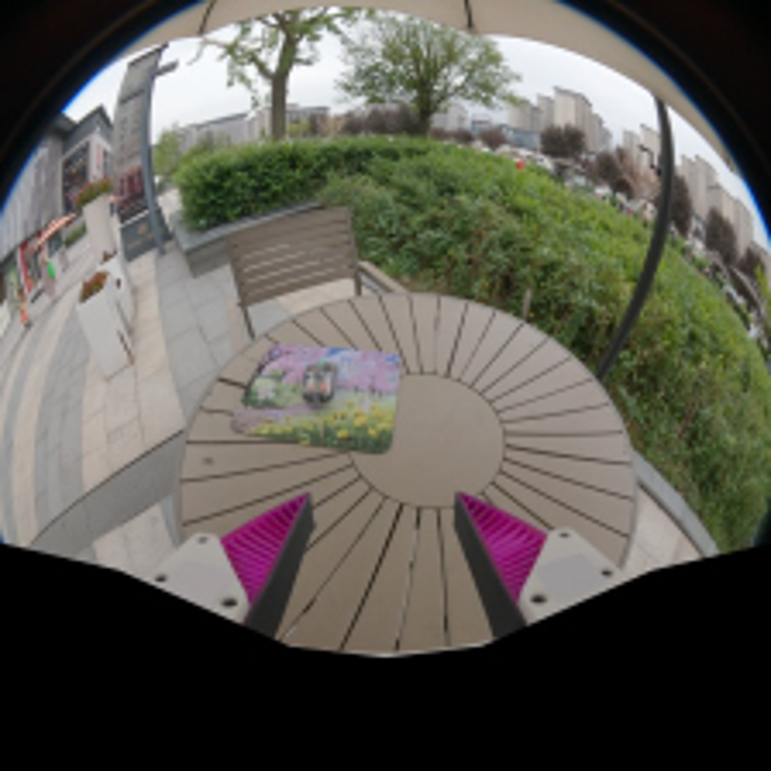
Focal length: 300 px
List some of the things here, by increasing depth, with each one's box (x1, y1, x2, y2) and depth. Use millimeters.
colorful floral placemat: [231, 344, 399, 454]; 486 mm
brown slatted chair: [227, 207, 361, 337]; 1027 mm
green hedge: [176, 138, 434, 231]; 2369 mm

